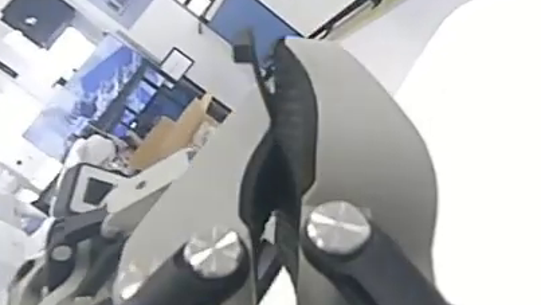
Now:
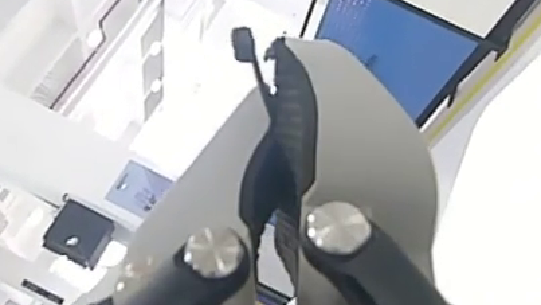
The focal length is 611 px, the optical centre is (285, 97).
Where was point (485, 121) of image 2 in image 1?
[448, 25]
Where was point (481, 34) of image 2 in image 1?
out of view
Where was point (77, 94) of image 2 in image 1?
out of view
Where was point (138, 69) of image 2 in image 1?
out of view
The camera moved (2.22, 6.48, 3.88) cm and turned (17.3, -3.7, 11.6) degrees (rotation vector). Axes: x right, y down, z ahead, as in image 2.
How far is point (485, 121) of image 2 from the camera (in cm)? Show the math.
Same point in image 1: (448, 25)
Lens distortion: small
Without the rotation = (448, 25) rotated by (-17.3, 3.7, -11.6) degrees = (492, 174)
Parallax in y = 174 − 121 = 53 px
Pixels from centre = 174 − 97 = 77 px
Depth = (focal length × move down − pixels from centre × move ahead) ÷ parallax = (611 × 6.48 − 77 × 3.88) ÷ 53 = (3959.28 − 298.76) ÷ 53 = 3660.52 ÷ 53 = 69.1 cm
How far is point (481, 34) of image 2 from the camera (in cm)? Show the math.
Same point in image 1: out of view, so can't triangulate
Depth by eye ≈ 319.6 cm
